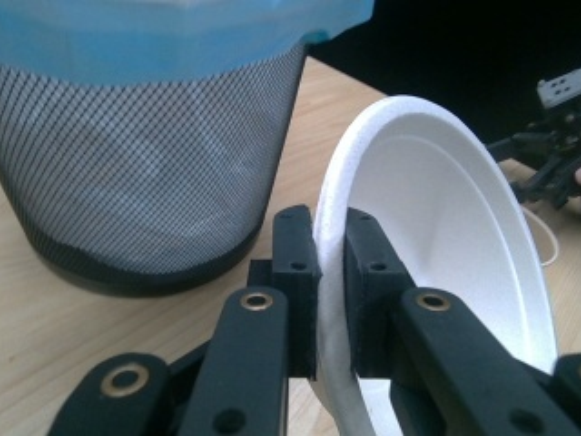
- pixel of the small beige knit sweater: No small beige knit sweater in this image
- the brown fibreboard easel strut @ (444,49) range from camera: Brown fibreboard easel strut not visible
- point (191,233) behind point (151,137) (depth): 58 mm
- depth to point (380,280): 77 mm
